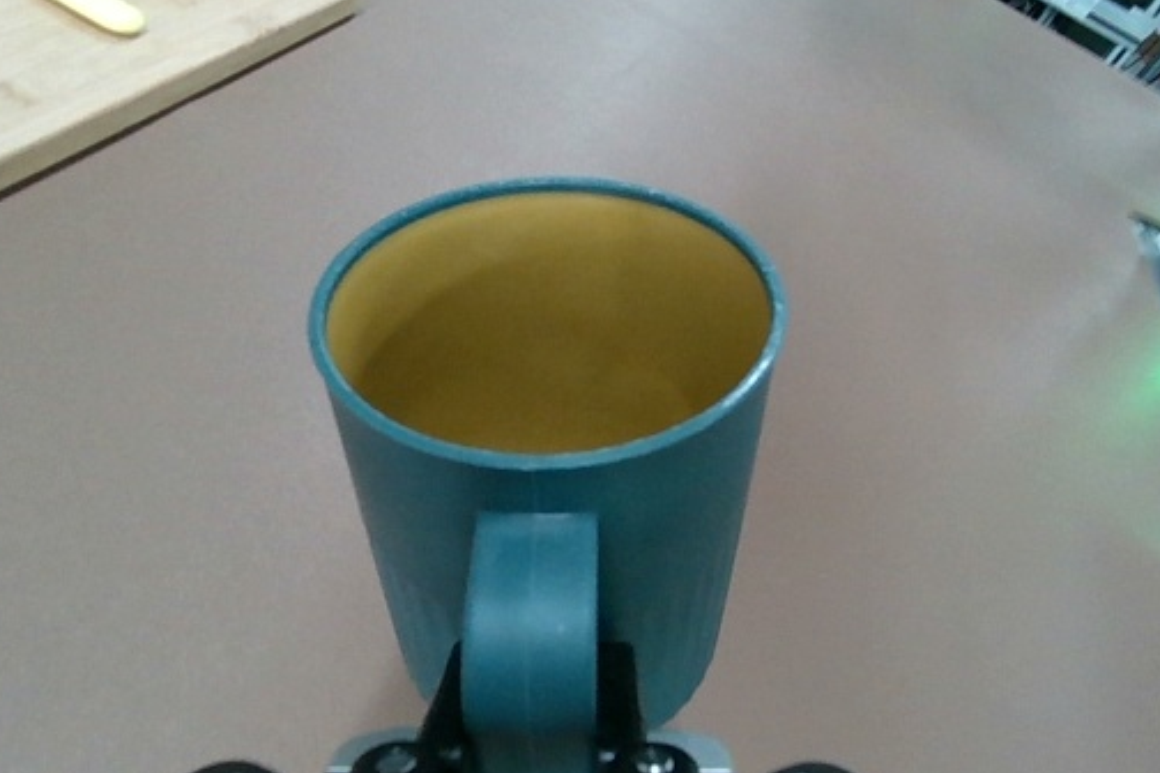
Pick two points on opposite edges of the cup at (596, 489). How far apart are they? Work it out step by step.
True size: about 11.2 cm
Edges: (506, 182), (664, 721)
Apparent size = sqrt((664 - 506)^2 + (721 - 182)^2) = 562 px
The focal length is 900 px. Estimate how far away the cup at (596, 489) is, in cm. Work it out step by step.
Distance = focal length * true size / apparent size = 900 * 11.2 / 562 = 17.9 cm
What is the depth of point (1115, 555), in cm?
46.5
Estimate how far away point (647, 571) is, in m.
0.142
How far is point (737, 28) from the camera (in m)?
0.803
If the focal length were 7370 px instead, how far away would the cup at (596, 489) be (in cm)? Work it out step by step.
Distance = focal length * true size / apparent size = 7370 * 11.2 / 562 = 146.9 cm
